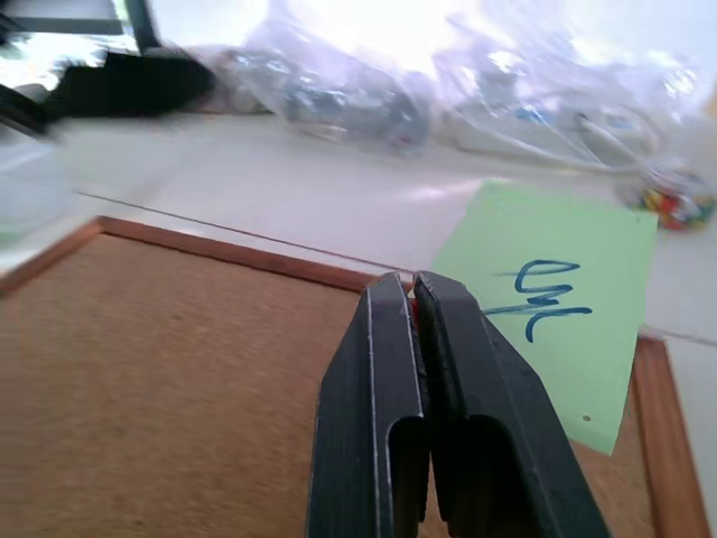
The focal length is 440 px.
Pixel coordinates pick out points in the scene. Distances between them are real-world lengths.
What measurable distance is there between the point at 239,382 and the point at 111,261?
0.153 meters

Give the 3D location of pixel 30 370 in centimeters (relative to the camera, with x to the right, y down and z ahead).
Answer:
(-16.6, 5.3, 22.4)

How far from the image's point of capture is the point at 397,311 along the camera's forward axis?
0.075m

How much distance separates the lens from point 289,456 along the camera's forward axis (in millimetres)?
189

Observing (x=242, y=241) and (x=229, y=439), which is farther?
(x=242, y=241)

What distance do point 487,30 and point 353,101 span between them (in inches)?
5.81

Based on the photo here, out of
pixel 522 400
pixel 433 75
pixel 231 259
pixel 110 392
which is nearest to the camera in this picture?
pixel 522 400

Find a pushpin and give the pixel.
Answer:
[412,294]

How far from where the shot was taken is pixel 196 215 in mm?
371

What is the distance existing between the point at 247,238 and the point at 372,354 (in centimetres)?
28.9

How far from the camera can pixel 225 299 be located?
0.271m

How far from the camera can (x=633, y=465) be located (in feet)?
0.598

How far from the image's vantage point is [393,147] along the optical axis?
47.1 cm

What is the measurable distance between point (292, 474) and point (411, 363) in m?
0.142

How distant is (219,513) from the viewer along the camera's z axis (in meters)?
0.169

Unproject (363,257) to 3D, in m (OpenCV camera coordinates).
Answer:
(0.007, -0.007, 0.314)

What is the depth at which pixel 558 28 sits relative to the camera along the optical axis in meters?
0.408

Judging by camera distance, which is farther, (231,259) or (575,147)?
(575,147)
